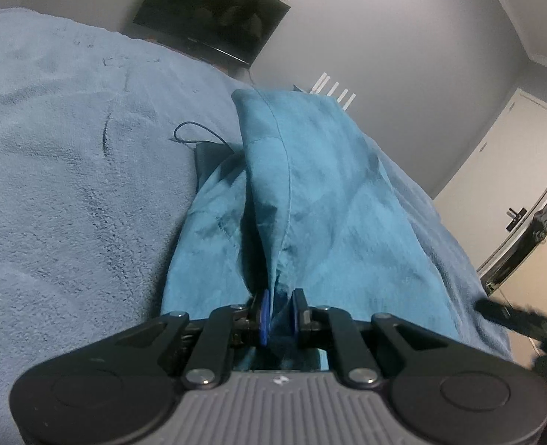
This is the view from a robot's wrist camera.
Does the white door @ [514, 160] appear deeper in the image than the spot at [123, 26]? -> yes
How far back from the lens is the spot at [212, 5] (meters)? -> approximately 1.25 m
Tell me the distance from the viewpoint to the spot at [428, 345]. [meters] -> approximately 0.07 m
How far away does the spot at [170, 320] sit from the point where this was shot (meters)? -> approximately 0.09 m
How far does the spot at [450, 375] lie from the point of view of this shot (meters)? -> approximately 0.05 m
delta depth the spot at [464, 148] vs the spot at [388, 116] (meters)? -> approximately 0.30 m
